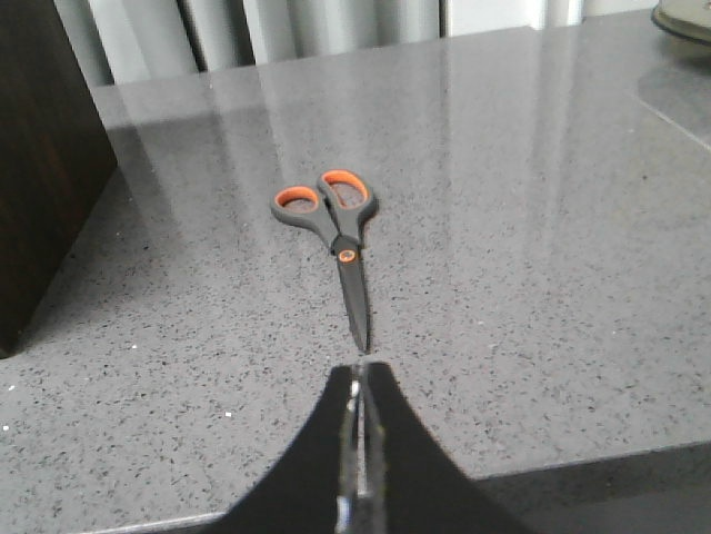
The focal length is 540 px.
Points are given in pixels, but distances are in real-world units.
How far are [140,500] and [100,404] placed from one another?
0.068 m

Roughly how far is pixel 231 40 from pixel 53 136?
39.1cm

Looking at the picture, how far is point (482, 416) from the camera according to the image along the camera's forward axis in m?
0.260

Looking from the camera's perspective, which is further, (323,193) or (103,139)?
(103,139)

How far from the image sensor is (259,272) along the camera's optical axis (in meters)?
0.368

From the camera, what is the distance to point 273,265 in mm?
373

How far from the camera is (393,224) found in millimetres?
397

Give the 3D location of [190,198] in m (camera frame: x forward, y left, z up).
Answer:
(0.458, 0.142, 0.048)

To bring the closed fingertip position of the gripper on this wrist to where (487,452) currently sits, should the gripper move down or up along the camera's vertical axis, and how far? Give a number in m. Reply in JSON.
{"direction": "down", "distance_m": 0.056}

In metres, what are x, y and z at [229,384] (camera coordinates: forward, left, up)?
(0.292, 0.070, -0.069)

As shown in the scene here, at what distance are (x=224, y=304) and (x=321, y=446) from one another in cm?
27.5

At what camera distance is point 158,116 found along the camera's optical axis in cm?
61.6

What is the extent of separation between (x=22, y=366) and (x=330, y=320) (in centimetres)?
18.0

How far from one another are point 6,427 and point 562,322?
301 millimetres

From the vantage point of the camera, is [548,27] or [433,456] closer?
[433,456]

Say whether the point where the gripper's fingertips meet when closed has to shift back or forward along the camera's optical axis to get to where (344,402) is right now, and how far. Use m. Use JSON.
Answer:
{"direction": "back", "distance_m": 0.023}

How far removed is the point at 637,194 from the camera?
1.296 ft

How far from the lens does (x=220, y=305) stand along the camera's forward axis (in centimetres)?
34.4

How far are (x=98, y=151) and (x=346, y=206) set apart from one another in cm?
22.8

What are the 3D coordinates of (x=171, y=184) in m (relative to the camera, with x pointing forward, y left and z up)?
(0.481, 0.166, 0.063)

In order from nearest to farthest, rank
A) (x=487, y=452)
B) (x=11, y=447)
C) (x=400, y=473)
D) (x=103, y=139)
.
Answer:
(x=400, y=473) < (x=487, y=452) < (x=11, y=447) < (x=103, y=139)

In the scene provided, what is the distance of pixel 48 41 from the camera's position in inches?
15.82

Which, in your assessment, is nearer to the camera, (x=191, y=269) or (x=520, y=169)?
(x=191, y=269)

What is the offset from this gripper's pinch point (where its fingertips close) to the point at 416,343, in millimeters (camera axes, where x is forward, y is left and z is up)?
(185, -31, -17)

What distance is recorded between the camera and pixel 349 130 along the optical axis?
535 mm

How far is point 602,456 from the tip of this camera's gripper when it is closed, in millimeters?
169

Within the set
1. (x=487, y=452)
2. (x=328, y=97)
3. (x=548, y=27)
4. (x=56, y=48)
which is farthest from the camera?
(x=548, y=27)
